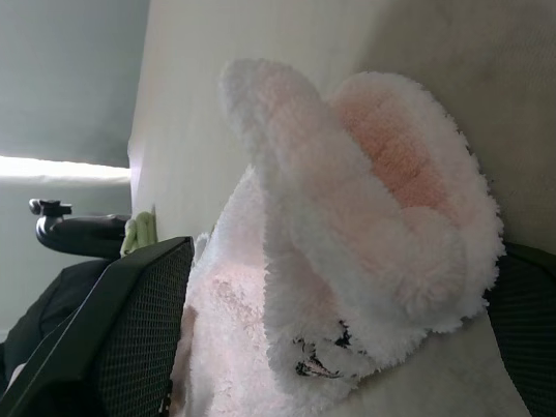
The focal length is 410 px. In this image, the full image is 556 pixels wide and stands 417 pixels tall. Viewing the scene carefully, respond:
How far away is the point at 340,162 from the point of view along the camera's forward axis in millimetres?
82

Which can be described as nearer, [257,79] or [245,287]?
[257,79]

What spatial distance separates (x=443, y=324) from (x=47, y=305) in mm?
1169

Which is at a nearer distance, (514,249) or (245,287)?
(514,249)

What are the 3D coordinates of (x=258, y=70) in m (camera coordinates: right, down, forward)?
(-0.004, -0.030, 0.088)

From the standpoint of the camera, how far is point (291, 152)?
0.270 ft

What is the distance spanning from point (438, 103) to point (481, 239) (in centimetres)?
4.7

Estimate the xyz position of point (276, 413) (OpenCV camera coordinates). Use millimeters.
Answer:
(0, 83, 165)

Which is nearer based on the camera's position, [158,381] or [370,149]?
[158,381]

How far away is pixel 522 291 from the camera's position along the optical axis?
0.245 ft

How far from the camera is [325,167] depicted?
0.264ft

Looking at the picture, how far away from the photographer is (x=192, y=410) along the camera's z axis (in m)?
0.272

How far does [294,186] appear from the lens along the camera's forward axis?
0.261 feet

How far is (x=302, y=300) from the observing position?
104 millimetres

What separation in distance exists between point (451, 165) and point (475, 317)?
0.133ft

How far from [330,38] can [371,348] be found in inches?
4.85

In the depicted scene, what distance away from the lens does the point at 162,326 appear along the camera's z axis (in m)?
0.080

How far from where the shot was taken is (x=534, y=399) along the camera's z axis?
0.245 ft

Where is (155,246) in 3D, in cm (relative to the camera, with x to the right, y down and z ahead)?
(-2.7, 0.8, 9.0)

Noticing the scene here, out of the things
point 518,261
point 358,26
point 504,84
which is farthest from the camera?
point 358,26

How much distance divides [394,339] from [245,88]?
0.232 ft

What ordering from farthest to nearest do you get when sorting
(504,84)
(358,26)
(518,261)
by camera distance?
1. (358,26)
2. (504,84)
3. (518,261)

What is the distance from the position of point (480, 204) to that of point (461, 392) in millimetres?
53
